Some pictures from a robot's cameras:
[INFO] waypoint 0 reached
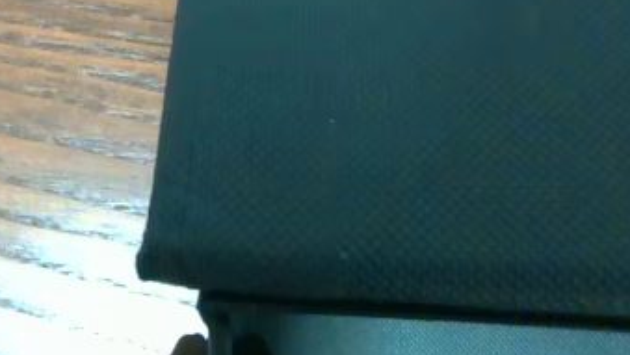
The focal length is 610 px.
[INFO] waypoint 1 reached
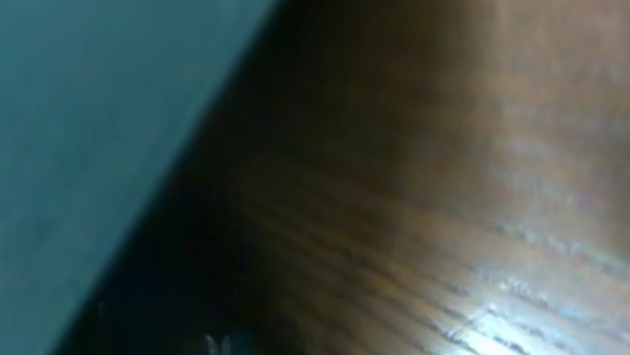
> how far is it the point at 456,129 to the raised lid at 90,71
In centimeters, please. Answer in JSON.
{"estimate_cm": 9.0}
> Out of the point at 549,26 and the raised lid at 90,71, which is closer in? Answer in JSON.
{"estimate": "point at 549,26"}
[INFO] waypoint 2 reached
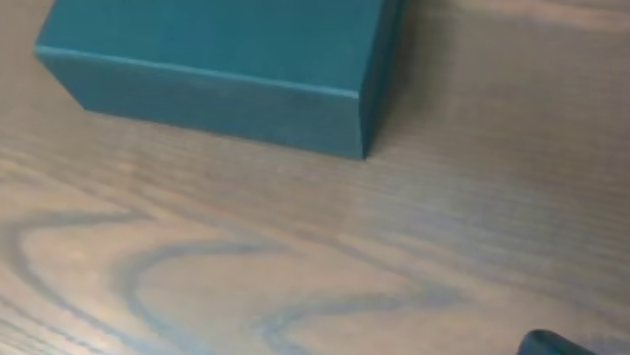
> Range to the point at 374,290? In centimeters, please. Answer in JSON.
{"estimate_cm": 35.2}
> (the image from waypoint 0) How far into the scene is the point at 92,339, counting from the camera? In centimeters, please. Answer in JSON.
{"estimate_cm": 15.5}
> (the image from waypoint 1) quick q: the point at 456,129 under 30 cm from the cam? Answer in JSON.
{"estimate": true}
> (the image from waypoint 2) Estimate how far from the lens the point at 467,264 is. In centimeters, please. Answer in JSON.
{"estimate_cm": 35.3}
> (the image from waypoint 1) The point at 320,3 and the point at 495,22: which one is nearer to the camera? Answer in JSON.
{"estimate": "point at 495,22"}
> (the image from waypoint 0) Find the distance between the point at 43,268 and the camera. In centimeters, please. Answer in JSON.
{"estimate_cm": 15.2}
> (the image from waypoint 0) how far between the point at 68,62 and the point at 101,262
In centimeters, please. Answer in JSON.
{"estimate_cm": 5.3}
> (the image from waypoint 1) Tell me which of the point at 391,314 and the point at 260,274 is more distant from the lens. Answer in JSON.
{"estimate": "point at 260,274"}
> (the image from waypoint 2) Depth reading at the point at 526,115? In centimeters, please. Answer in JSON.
{"estimate_cm": 38.1}
